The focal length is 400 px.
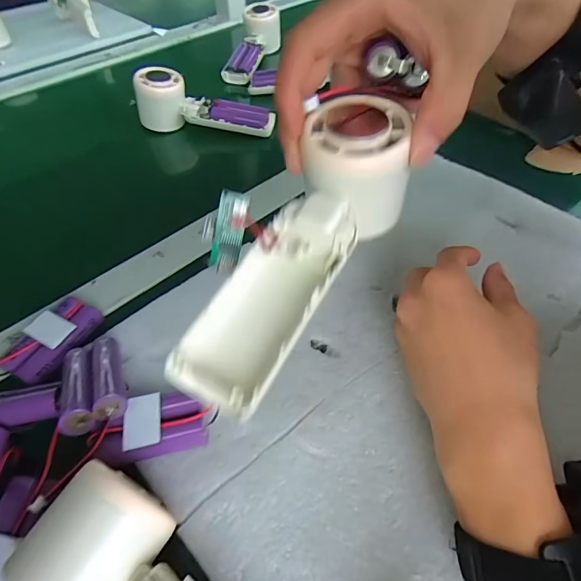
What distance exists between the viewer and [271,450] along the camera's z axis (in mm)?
238

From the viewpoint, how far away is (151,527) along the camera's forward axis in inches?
7.44

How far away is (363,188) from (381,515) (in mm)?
175

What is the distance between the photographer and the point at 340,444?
0.793ft

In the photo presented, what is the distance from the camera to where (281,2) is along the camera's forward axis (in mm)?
844

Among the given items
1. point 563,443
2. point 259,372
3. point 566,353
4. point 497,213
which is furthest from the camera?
point 497,213

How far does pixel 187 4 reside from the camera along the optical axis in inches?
35.90

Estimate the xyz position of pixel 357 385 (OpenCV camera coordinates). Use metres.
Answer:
(0.045, 0.064, 0.267)

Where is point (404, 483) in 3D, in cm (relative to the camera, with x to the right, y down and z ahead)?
(6.5, 11.0, 22.8)

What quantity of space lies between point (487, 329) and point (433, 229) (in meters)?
0.162

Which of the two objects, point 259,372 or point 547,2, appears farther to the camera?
point 547,2

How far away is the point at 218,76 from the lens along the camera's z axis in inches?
22.61

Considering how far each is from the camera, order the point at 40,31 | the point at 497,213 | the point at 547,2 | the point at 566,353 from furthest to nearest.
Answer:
the point at 40,31 → the point at 497,213 → the point at 566,353 → the point at 547,2

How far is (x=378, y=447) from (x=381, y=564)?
5.8 centimetres

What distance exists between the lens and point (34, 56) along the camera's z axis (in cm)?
62.2

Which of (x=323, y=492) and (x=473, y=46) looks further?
(x=323, y=492)

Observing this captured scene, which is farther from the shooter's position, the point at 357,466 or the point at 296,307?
the point at 357,466

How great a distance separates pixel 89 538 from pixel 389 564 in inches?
5.76

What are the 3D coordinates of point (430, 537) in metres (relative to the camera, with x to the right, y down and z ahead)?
(0.074, 0.131, 0.213)

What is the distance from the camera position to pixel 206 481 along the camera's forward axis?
0.230m

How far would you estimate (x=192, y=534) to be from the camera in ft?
0.698

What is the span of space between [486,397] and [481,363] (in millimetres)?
17

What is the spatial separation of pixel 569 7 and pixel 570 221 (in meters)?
0.202
